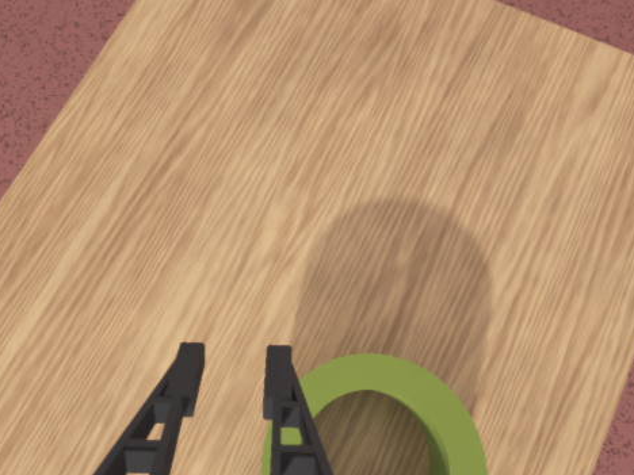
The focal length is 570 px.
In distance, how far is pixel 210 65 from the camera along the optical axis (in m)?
0.399

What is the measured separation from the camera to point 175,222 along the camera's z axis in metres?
0.370

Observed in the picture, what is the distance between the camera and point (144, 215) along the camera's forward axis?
1.215 feet

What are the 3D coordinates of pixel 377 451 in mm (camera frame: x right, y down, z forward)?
(35, 125, 338)

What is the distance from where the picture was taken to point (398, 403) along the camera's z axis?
34.5cm

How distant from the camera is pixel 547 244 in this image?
0.372 meters

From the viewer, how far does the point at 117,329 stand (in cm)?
35.1

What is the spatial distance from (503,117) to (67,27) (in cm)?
31.9

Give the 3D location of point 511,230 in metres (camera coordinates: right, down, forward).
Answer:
(0.123, -0.004, 0.374)

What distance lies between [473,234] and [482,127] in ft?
0.248

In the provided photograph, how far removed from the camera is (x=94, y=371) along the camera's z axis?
0.344 meters

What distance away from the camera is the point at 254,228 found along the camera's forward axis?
37.0 cm

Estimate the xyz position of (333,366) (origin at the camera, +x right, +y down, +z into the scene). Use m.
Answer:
(0.009, 0.068, 0.302)

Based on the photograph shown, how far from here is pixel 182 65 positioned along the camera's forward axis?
39.9 centimetres

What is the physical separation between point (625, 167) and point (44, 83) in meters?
0.402
